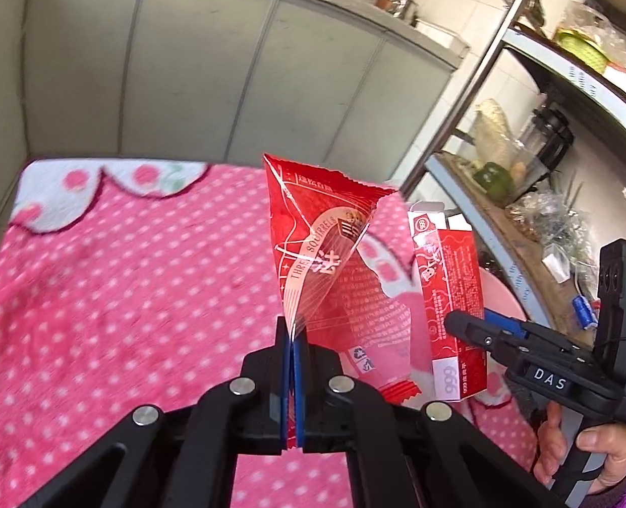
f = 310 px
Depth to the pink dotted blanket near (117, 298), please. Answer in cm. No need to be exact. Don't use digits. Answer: twenty-one centimetres
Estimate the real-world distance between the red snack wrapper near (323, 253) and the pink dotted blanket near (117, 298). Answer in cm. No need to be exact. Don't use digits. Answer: nineteen centimetres
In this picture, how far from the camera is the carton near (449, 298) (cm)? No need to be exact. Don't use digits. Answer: twenty-three centimetres
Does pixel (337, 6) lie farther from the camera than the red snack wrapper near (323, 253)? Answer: yes
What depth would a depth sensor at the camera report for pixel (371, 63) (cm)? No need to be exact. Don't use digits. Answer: ninety-four centimetres
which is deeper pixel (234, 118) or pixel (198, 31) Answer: pixel (234, 118)
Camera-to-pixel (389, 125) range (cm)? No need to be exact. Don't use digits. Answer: one hundred nineteen centimetres
